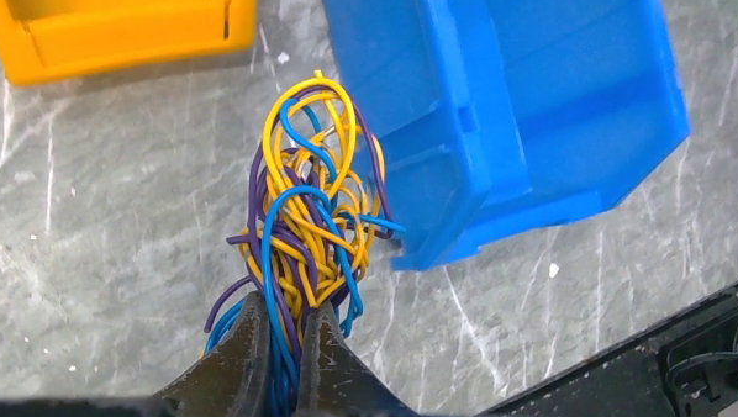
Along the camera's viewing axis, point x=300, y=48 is 13.0 inches out.
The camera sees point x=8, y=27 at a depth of 8.4 inches.
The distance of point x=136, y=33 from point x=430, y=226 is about 6.7 inches.
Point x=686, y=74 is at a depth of 19.7 inches.
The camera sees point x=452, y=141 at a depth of 9.5 inches.
